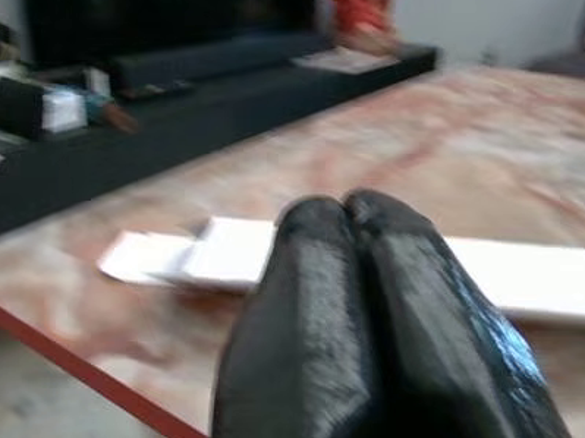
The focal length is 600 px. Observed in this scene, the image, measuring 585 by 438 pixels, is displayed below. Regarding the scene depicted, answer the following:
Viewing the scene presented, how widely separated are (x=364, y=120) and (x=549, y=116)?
222mm

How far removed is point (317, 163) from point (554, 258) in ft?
0.863

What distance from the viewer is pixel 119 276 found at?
334mm

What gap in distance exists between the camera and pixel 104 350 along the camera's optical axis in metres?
0.277

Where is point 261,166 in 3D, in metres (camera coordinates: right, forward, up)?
(-0.027, 0.519, 0.045)

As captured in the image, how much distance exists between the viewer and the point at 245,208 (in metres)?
0.435

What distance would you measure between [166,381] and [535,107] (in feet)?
2.069

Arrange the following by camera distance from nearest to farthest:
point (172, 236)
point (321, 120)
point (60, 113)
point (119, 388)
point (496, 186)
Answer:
point (119, 388)
point (172, 236)
point (496, 186)
point (321, 120)
point (60, 113)

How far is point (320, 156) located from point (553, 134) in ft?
0.857

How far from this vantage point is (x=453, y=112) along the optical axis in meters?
0.705

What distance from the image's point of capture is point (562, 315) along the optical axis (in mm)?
262

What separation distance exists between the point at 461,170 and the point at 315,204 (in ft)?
1.481

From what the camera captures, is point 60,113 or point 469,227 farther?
point 60,113

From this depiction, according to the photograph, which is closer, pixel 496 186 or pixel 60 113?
pixel 496 186

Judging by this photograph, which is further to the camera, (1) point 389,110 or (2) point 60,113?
(2) point 60,113

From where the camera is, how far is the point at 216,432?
2.94 inches

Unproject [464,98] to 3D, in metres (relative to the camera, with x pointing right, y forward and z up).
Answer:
(0.216, 0.771, 0.151)

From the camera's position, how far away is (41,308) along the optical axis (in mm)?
310

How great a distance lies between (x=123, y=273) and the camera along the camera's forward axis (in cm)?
33.5

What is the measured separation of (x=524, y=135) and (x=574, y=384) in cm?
40.4

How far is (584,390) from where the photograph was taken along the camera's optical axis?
0.867ft

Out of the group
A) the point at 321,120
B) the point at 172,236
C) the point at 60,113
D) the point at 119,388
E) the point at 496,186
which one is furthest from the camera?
the point at 60,113

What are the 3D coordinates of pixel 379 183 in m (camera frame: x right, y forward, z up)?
(0.069, 0.484, 0.028)
